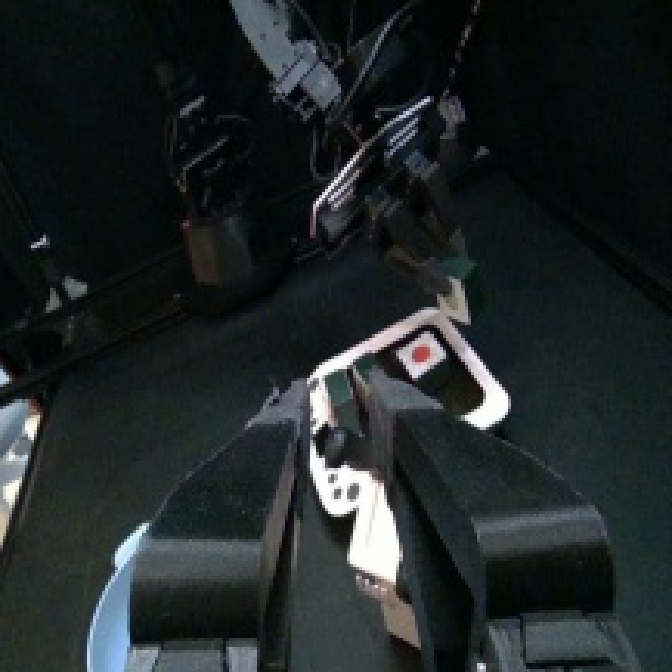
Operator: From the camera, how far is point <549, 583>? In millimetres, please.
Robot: 62
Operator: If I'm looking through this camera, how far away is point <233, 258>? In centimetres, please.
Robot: 71.6
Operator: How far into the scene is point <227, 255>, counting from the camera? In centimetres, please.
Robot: 71.4
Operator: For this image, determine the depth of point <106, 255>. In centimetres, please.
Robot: 89.7
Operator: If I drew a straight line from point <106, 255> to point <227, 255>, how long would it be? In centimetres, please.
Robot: 32.8
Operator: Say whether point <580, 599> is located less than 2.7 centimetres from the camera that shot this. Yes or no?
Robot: no
